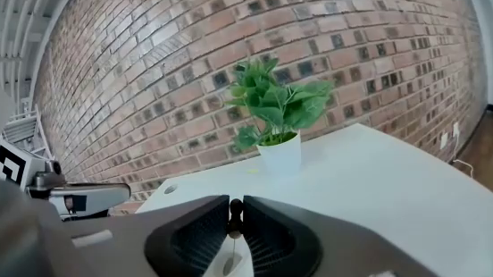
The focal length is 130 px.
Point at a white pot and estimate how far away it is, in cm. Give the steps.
Position in the image: (281, 157)
Edge pixels: (264, 163), (300, 151)
Size in pixels = √((300 - 264)² + (163 - 151)²) = 38 px
Actual size ≈ 8.6 cm
Depth = focal length · actual size / size in pixels = 130 · 8.6 / 38 = 29.4 cm
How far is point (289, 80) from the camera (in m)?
0.390
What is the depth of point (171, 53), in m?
0.405
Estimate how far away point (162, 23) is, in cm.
37.6
